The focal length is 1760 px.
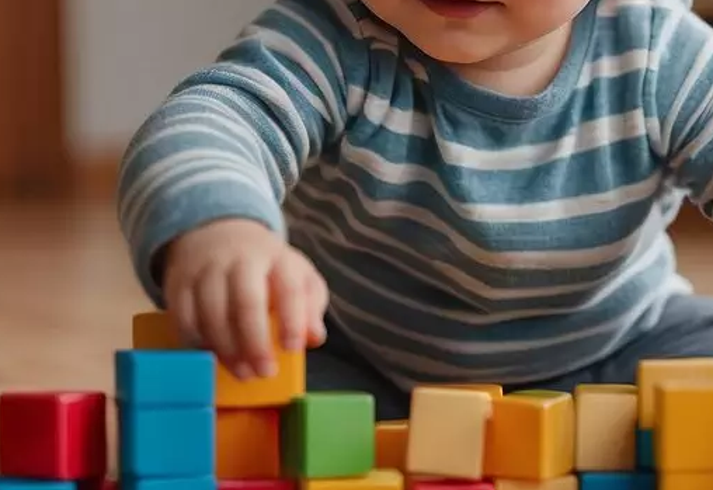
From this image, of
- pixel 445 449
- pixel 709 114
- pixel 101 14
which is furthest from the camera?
pixel 101 14

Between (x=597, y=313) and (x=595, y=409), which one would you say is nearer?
(x=595, y=409)

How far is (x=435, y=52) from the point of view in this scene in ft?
3.21

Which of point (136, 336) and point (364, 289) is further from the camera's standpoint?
point (364, 289)

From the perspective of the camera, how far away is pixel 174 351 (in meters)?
0.78

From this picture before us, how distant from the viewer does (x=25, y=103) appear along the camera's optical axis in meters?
5.04

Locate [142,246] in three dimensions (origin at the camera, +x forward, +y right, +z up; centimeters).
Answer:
(84, -10, 0)

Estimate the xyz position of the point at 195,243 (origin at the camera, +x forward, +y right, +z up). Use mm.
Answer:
(808, -73, 1)

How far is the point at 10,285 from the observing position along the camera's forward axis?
235 centimetres

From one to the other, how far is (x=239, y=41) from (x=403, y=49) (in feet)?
0.32

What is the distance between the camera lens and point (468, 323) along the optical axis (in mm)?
1109

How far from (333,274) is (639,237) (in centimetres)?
20

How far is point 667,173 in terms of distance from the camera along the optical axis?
1.06m

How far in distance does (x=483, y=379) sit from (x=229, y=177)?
1.16 feet

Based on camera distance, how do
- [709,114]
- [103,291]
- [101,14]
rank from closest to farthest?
[709,114], [103,291], [101,14]

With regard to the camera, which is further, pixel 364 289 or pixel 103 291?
pixel 103 291

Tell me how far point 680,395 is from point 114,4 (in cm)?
460

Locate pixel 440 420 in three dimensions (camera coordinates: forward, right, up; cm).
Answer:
(82, 4, -8)

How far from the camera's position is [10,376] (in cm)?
149

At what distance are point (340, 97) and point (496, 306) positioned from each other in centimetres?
17

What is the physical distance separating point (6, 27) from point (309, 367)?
396 cm

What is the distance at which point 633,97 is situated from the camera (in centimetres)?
104

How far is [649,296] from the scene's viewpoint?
46.1 inches
